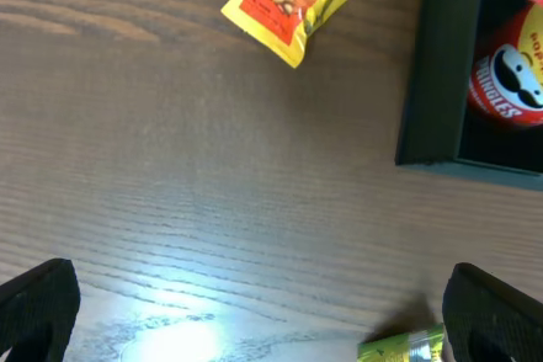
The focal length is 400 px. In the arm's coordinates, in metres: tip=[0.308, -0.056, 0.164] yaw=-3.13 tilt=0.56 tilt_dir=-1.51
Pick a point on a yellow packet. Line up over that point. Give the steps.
Yellow packet: pixel (286, 5)
Spot straight below the gripper: (264, 219)
Gap right in the picture ≈ 0.014 m
Gap up in the picture ≈ 0.135 m
Picture right, in the arm's axes = (cos(yaw), sin(yaw)) = (cos(-3.13), sin(-3.13)) = (-1.000, -0.012)
Picture up, in the arm's axes = (-sin(yaw), cos(yaw)) = (0.012, -1.000)
Move = gap right · picture right + gap up · picture up = 0.014 · (-1.000, -0.012) + 0.135 · (0.012, -1.000) = (-0.012, -0.135) m
Goal = tip + move = (0.308, -0.056) + (-0.012, -0.135) = (0.296, -0.191) m
Length of the move = √((-0.012)² + (-0.135)²) = 0.136 m
Lined up already (within 0.02 m)? 0.136 ≥ 0.02, so no
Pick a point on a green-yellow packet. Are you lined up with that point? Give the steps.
Green-yellow packet: pixel (406, 345)
Spot straight below the gripper: (264, 219)
Gap right in the picture ≈ 0.085 m
Gap up in the picture ≈ -0.071 m
Picture right, in the arm's axes = (cos(yaw), sin(yaw)) = (cos(-3.13), sin(-3.13)) = (-1.000, -0.012)
Picture up, in the arm's axes = (-sin(yaw), cos(yaw)) = (0.012, -1.000)
Move = gap right · picture right + gap up · picture up = 0.085 · (-1.000, -0.012) + (-0.071) · (0.012, -1.000) = (-0.086, 0.070) m
Goal = tip + move = (0.308, -0.056) + (-0.086, 0.070) = (0.222, 0.014) m
Length of the move = √((-0.086)² + 0.070²) = 0.111 m
Lined up (within 0.02 m)? 0.111 ≥ 0.02, so no
